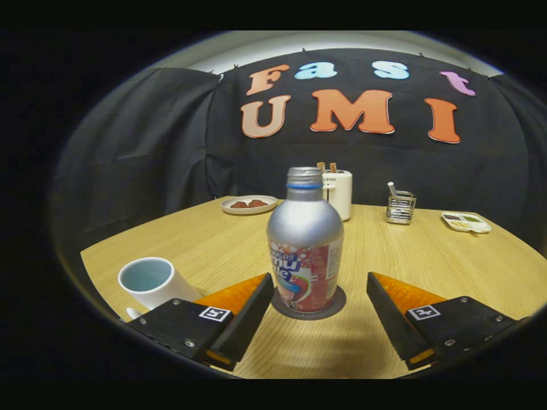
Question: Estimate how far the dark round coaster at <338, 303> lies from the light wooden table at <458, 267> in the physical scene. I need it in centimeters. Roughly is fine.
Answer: Somewhere around 26cm.

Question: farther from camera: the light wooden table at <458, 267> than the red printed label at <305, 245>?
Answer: Yes.

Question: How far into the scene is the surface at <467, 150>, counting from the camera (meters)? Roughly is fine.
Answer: Maybe 0.42m.

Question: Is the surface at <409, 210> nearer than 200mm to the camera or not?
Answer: No.

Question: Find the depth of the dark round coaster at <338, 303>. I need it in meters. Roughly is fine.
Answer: Maybe 0.22m.

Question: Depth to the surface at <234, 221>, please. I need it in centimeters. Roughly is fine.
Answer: It's about 55cm away.

